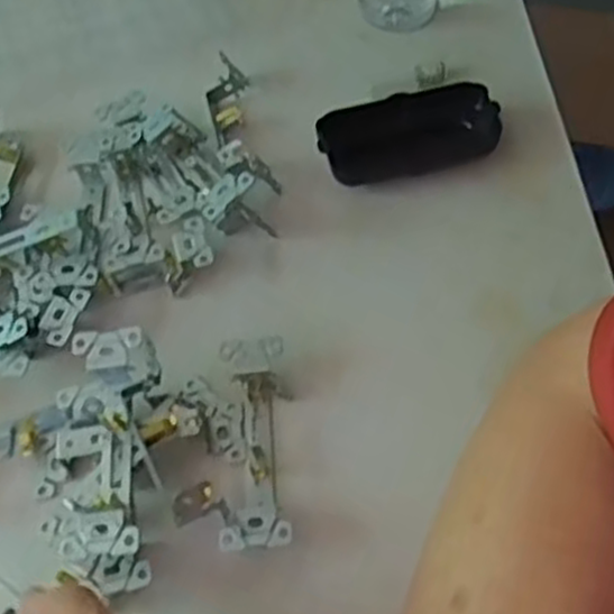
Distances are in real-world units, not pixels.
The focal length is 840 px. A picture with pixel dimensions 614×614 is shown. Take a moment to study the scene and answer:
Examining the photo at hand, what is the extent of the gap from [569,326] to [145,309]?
23.8 cm

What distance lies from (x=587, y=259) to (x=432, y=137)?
123mm

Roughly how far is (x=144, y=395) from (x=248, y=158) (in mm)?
158

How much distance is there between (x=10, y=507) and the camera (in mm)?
434

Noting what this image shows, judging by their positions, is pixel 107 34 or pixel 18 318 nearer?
pixel 18 318

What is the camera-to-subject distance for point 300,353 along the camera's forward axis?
0.458 metres

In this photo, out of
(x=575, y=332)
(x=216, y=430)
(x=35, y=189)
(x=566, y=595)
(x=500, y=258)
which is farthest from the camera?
(x=35, y=189)

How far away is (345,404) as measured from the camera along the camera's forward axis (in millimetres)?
453

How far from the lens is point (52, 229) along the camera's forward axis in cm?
46.5

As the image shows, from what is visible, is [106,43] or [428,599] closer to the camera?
[428,599]

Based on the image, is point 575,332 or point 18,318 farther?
point 18,318

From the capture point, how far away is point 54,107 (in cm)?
54.8

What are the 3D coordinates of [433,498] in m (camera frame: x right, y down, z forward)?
(0.064, 0.096, 0.427)

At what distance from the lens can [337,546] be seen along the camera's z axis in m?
0.413

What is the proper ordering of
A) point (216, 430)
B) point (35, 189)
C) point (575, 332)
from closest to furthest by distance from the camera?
point (575, 332) < point (216, 430) < point (35, 189)

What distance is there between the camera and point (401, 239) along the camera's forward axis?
495mm

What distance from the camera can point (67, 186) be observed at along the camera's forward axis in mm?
529

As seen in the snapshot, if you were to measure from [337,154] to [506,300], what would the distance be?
0.436 ft

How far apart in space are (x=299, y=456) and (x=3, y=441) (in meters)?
0.149

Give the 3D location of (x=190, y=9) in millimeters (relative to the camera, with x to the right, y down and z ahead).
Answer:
(-83, -212, 591)

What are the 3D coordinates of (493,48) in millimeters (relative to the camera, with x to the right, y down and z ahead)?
(138, -191, 599)

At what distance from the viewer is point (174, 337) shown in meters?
0.471

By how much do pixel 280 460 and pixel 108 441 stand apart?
8.3 cm
